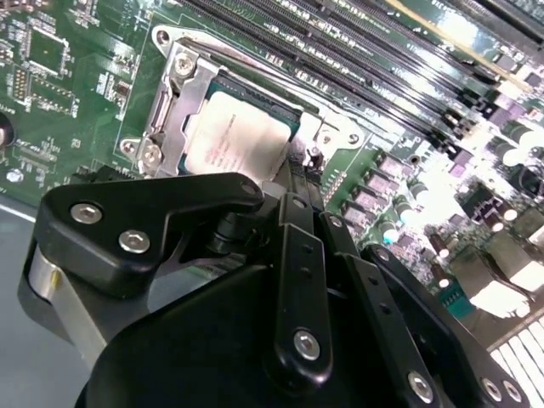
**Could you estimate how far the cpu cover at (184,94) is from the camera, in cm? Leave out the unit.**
14.5

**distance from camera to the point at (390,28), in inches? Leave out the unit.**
5.2

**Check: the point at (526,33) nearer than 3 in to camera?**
No.

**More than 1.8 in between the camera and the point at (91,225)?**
Yes.

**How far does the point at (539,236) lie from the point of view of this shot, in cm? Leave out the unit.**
16.1

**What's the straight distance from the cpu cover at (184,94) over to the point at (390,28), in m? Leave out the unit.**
0.089

